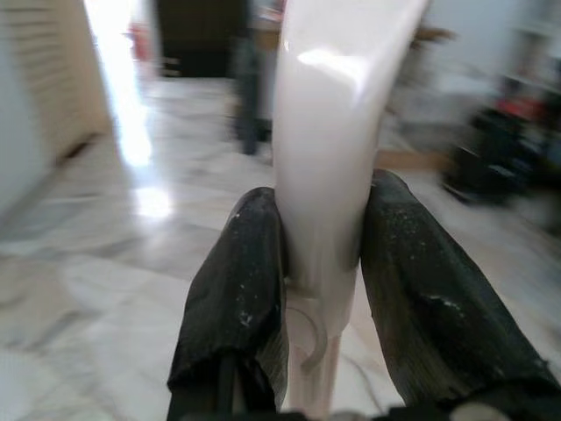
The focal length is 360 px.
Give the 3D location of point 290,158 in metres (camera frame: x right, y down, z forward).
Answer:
(0.002, -0.009, 0.071)

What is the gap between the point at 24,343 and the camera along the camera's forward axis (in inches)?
36.92

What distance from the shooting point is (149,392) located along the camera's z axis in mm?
851

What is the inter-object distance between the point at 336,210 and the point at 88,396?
3.302 feet

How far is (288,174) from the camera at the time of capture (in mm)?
72

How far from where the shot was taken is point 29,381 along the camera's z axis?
2.833 ft

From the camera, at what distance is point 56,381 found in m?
0.864

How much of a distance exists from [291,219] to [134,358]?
3.284ft

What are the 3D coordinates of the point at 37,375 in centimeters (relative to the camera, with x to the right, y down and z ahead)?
(-59.8, 42.1, 87.3)

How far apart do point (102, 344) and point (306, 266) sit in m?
1.049

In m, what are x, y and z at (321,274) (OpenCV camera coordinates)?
(0.009, 0.016, 0.082)

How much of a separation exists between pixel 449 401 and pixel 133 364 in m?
0.984

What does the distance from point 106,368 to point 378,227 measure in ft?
3.362

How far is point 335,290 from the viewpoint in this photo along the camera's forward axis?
88mm

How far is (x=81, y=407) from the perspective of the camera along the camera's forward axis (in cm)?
82.3

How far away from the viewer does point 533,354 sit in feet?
0.259

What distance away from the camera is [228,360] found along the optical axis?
85mm
